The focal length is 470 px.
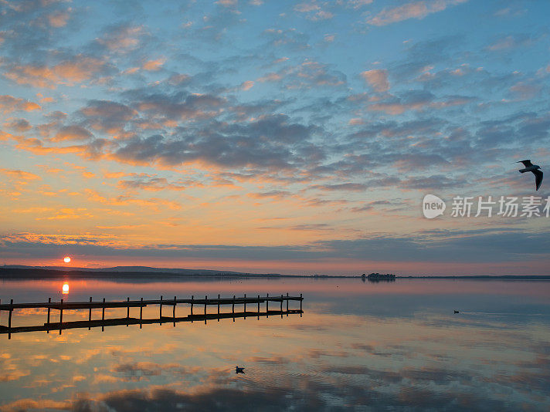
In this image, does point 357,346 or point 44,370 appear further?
point 357,346

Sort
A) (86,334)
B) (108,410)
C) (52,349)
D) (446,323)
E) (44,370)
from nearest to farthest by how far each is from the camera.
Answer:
(108,410)
(44,370)
(52,349)
(86,334)
(446,323)

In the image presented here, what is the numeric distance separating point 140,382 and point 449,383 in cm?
1764

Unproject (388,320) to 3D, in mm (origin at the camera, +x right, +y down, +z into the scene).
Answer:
(14367, 14575, 58819)

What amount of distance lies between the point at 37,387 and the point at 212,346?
14.7 m

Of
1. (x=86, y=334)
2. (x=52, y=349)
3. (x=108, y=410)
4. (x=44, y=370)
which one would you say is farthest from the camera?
(x=86, y=334)

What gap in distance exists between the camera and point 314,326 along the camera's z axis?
51.7 meters

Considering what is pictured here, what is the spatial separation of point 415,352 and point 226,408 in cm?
1954

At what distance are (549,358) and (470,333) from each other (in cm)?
1270

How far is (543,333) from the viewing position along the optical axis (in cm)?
4848

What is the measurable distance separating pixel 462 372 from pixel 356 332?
57.2 feet

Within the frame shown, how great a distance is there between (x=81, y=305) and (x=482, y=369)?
115 ft

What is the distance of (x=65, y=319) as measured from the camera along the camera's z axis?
54.5 metres

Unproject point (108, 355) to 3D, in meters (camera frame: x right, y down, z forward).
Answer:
(-11.75, 10.58, 33.20)

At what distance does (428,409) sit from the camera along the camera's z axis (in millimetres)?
21967

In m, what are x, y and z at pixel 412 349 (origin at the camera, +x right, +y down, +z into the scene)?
(11.14, 11.65, 37.60)

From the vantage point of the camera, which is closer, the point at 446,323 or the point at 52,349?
the point at 52,349

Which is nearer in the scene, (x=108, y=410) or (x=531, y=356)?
(x=108, y=410)

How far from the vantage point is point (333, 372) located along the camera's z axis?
94.4ft

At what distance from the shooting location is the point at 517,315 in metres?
67.9

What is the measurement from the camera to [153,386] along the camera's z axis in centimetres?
2532

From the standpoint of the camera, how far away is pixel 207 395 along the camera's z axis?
23.6m

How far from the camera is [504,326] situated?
178 ft
